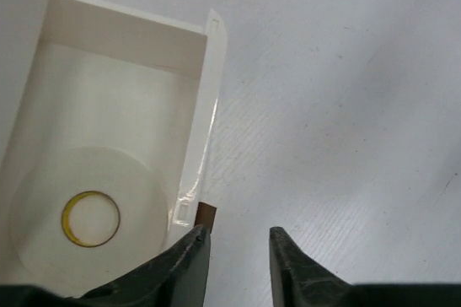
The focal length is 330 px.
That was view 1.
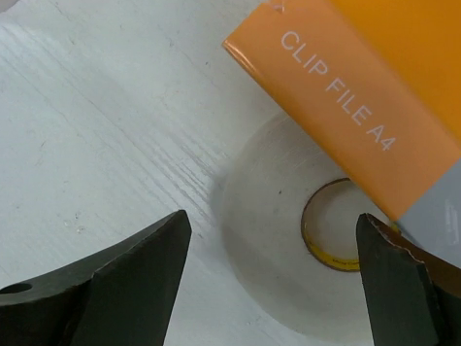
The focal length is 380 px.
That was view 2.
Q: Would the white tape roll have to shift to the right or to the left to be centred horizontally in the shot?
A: left
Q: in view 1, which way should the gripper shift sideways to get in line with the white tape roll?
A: left
